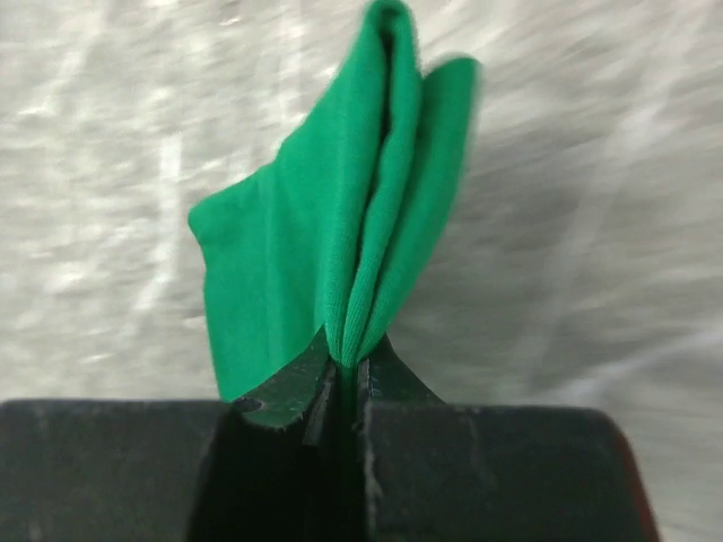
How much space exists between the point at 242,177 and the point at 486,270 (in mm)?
160

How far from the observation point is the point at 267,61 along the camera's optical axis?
0.882 feet

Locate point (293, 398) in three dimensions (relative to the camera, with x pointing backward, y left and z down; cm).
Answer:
(-8.0, 1.4, 2.3)

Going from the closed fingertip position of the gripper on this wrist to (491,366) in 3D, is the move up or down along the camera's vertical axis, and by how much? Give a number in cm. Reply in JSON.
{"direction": "down", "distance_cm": 2.9}

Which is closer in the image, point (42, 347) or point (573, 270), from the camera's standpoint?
point (573, 270)

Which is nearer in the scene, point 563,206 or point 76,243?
point 563,206

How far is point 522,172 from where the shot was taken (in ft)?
0.69

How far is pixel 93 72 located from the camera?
13.17 inches

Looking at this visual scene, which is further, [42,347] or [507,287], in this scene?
[42,347]

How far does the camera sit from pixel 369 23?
0.12 metres

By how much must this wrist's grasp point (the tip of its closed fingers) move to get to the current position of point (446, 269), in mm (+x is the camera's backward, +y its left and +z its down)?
(-77, -44, -18)

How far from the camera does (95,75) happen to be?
1.095ft

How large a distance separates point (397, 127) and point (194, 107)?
9.03 inches

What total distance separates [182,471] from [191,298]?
28.7 centimetres

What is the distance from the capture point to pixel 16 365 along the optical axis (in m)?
0.38

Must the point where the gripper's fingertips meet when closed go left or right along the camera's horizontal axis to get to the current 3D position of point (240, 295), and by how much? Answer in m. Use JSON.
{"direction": "left", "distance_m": 0.071}

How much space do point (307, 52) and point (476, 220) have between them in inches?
5.53

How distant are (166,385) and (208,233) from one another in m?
0.12

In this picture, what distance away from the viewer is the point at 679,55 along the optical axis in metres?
0.18

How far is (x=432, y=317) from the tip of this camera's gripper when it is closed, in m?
0.09

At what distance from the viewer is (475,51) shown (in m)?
0.22

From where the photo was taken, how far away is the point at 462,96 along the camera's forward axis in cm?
12.1

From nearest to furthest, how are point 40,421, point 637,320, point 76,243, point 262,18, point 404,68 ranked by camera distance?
point 40,421
point 404,68
point 637,320
point 262,18
point 76,243

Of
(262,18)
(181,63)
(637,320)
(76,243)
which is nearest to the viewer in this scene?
(637,320)

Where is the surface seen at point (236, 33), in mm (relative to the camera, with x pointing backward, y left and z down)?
(-278, 85, -149)

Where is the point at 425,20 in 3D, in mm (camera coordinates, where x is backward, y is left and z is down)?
(-228, -28, -128)

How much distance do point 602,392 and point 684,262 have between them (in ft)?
0.21
